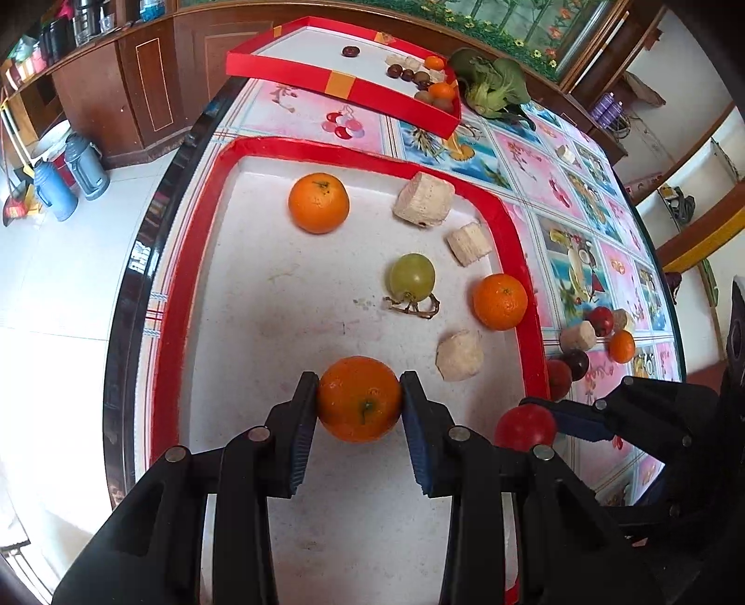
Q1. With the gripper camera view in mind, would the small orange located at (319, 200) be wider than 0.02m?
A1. yep

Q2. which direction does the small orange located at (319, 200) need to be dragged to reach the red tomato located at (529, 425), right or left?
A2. right

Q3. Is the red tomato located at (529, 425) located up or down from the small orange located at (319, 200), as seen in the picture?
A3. down

